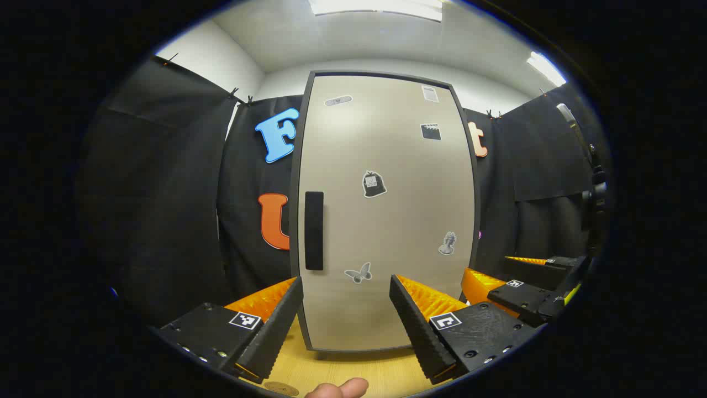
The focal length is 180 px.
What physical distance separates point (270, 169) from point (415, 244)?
803 millimetres

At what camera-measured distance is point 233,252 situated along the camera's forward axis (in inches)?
29.95

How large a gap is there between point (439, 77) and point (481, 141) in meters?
0.895

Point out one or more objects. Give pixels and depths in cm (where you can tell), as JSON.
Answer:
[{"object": "tall beige cabinet", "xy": [387, 210], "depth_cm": 32.5}, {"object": "light wooden table", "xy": [353, 373]}]

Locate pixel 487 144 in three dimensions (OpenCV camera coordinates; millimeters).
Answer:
(894, -420, 858)

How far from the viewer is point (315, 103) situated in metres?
0.340

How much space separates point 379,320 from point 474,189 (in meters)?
0.394

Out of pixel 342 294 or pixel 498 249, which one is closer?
pixel 342 294

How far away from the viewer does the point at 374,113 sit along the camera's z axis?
0.341m

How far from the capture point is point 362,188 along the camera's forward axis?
0.327 m

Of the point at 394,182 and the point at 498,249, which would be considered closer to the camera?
the point at 394,182

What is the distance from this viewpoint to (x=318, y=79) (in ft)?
1.140

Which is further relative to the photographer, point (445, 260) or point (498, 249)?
point (498, 249)

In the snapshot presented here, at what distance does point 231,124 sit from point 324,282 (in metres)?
1.125

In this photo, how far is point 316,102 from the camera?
0.341 metres

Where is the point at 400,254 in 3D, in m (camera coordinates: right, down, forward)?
(0.093, 0.118, 0.318)

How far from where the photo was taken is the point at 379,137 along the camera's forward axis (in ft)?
1.102

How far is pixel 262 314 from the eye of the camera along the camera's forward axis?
7.4cm
